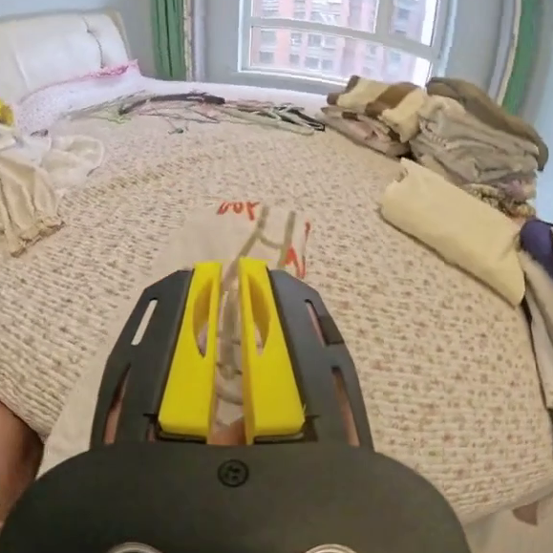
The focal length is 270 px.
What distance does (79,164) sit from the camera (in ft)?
1.858

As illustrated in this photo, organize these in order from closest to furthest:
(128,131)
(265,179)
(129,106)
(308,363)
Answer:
(308,363) < (265,179) < (128,131) < (129,106)

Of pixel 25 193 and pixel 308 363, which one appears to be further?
pixel 25 193

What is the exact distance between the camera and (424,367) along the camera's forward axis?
0.338m

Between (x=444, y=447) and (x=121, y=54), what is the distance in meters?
2.629

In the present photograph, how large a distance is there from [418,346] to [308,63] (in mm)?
2966

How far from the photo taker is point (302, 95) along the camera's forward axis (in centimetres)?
147.6

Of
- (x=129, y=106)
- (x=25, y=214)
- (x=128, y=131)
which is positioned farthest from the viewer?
(x=129, y=106)

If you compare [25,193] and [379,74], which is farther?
[379,74]

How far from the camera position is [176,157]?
70.8cm

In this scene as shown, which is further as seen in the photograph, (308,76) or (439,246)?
(308,76)

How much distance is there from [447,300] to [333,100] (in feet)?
2.976

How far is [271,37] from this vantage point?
81.33 inches

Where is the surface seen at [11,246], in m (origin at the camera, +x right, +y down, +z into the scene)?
(-0.510, -0.055, 0.352)

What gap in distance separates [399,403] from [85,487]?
0.348 m

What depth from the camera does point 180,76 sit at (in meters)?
2.068

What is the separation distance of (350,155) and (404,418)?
815 mm

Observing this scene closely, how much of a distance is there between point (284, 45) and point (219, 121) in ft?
6.814

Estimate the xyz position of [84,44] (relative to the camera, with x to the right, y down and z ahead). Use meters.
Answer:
(-1.205, -1.559, 1.046)

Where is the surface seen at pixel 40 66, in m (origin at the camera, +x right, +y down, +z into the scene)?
(-1.264, -1.190, 0.808)

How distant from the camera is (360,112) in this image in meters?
0.883

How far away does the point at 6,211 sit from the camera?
0.365m

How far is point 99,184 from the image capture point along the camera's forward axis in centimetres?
53.0
